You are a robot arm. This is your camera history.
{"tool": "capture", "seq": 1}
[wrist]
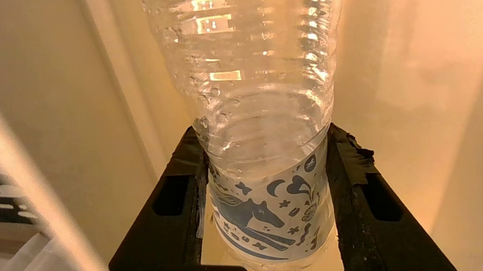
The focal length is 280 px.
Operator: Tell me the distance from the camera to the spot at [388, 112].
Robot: 18.3cm
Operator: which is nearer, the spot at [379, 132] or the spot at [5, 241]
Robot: the spot at [379, 132]
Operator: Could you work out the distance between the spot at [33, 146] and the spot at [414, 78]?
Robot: 20.2cm
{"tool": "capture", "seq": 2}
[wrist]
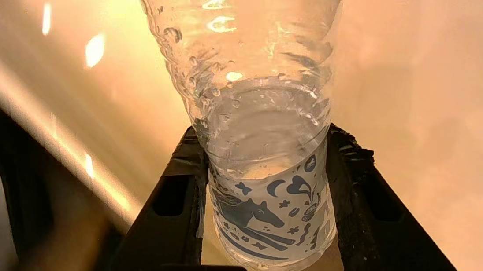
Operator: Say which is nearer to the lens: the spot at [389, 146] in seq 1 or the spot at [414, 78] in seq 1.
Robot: the spot at [414, 78] in seq 1
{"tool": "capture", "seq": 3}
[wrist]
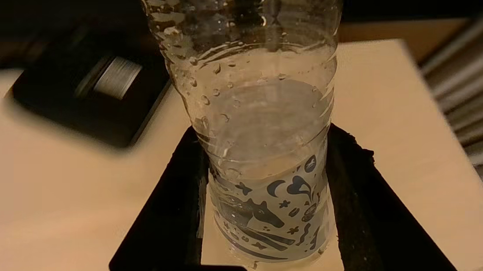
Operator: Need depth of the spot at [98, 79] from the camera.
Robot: 23.7cm
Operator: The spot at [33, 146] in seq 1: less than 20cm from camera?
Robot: yes
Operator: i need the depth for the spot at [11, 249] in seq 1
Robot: 106.6cm
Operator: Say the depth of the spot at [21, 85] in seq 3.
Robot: 22.8cm
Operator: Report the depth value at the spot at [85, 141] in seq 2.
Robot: 29.7cm
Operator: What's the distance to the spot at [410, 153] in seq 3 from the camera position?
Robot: 31.0cm
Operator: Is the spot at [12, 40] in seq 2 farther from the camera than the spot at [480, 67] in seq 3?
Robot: no
